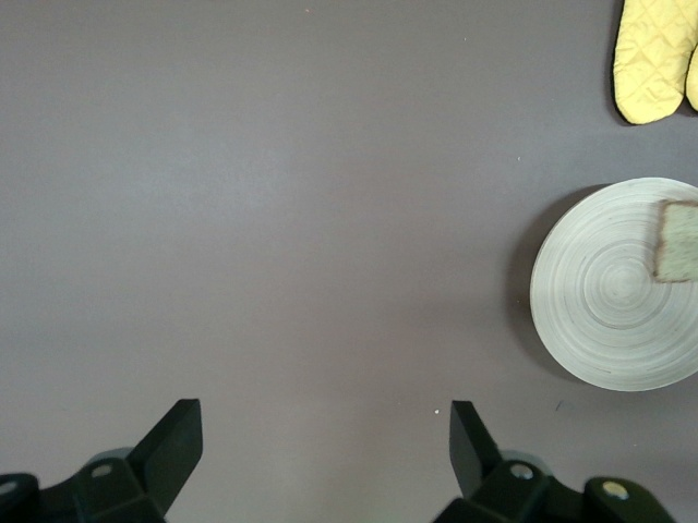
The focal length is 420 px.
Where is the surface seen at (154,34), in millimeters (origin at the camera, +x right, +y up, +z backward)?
(-272, 318, -574)

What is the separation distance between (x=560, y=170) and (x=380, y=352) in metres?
0.367

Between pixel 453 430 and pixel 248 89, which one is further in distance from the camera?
pixel 248 89

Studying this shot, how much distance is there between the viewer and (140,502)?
3.40 inches

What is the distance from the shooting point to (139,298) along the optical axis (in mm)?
623

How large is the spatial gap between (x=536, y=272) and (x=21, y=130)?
0.747 meters

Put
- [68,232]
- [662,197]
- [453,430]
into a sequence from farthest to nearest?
[68,232] > [662,197] > [453,430]

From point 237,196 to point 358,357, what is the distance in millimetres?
295

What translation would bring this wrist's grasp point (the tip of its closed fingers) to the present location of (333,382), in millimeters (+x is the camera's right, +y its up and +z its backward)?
(-19, -114, -474)

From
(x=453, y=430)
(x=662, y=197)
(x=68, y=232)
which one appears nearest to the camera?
(x=453, y=430)

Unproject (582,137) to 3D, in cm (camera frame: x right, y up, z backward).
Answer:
(32.3, 18.0, -58.8)

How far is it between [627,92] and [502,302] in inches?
12.97

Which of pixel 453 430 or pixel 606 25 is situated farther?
pixel 606 25

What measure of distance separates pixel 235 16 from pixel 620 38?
0.517m

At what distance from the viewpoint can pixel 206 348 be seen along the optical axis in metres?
0.632

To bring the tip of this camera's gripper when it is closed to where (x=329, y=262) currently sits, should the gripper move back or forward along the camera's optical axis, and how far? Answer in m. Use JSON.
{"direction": "forward", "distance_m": 0.449}

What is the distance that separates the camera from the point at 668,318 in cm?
60.2

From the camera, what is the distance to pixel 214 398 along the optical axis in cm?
64.3

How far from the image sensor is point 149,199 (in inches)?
23.77

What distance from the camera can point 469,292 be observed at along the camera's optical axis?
24.37 inches

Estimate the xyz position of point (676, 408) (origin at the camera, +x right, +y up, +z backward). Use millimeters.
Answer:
(496, -217, -641)

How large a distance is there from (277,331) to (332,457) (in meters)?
0.217

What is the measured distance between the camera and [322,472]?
0.659m

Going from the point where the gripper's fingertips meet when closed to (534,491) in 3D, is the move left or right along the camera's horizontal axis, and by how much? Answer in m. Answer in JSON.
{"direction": "right", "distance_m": 0.053}

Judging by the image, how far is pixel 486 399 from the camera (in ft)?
2.104

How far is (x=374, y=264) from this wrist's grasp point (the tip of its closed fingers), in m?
0.456
